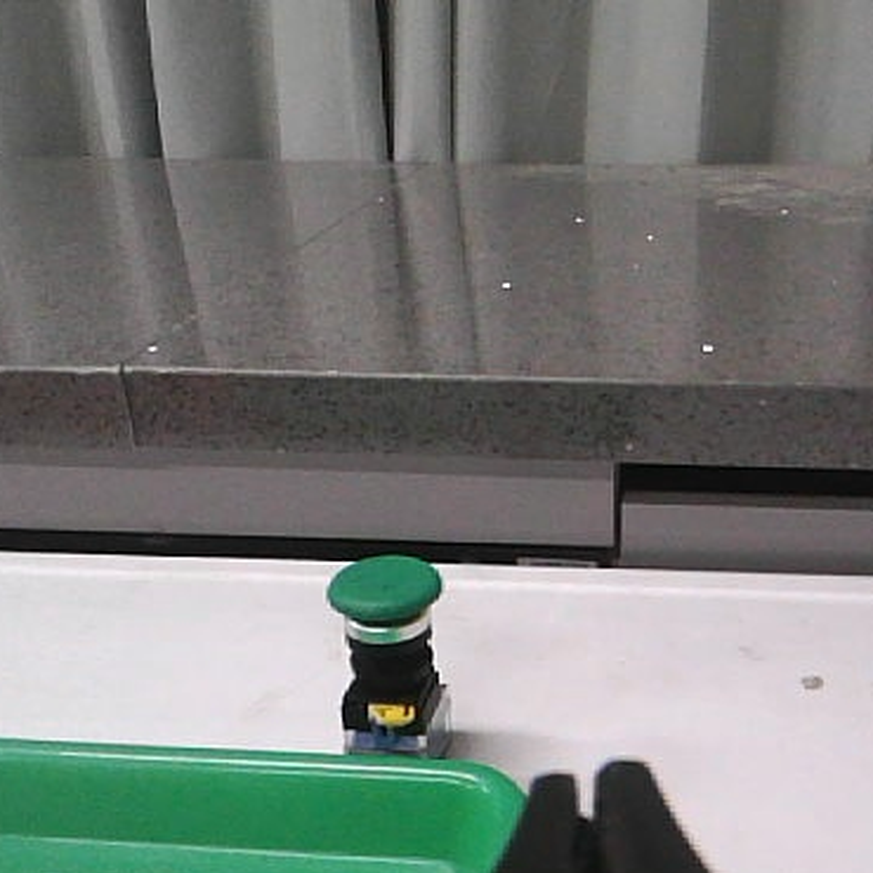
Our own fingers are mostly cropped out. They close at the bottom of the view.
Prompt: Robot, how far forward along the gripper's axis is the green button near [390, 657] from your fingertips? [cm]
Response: 25.1 cm

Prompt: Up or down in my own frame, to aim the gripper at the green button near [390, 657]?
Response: down

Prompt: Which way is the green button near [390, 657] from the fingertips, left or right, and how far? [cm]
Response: 6.8 cm to the left

